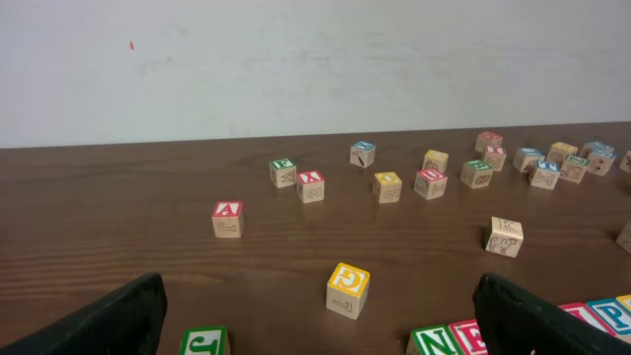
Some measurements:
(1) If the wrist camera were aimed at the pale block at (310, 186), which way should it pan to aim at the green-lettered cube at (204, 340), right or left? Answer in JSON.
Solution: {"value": "left"}
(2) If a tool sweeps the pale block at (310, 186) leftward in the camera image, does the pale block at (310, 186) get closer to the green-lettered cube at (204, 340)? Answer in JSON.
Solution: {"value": "yes"}
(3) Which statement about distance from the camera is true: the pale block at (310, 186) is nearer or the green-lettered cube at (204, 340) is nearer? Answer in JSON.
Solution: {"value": "the green-lettered cube is nearer"}
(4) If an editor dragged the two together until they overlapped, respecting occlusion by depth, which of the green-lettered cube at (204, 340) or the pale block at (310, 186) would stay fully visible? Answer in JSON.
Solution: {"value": "the green-lettered cube"}
